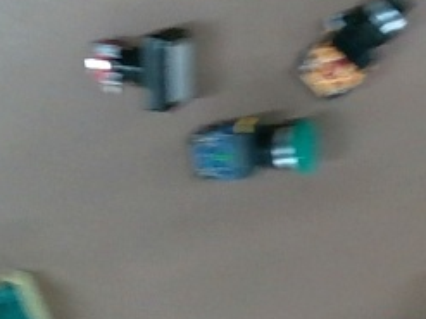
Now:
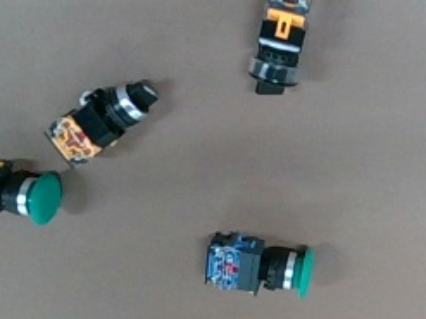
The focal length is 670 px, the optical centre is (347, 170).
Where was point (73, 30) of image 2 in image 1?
out of view
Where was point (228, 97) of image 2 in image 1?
out of view
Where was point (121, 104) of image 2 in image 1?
[373, 20]
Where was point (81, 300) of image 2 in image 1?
[353, 254]
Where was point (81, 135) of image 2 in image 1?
[340, 63]
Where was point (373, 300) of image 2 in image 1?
out of view
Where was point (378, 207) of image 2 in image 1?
out of view
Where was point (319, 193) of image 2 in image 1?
out of view
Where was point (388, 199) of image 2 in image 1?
out of view
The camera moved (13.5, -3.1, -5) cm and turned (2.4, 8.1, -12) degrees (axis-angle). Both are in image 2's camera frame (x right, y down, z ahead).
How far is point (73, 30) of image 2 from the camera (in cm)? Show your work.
Match in image 1: out of view, so can't triangulate
Depth ≈ 46.6 cm
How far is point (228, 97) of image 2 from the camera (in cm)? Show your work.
Match in image 1: out of view, so can't triangulate
Depth ≈ 48.2 cm
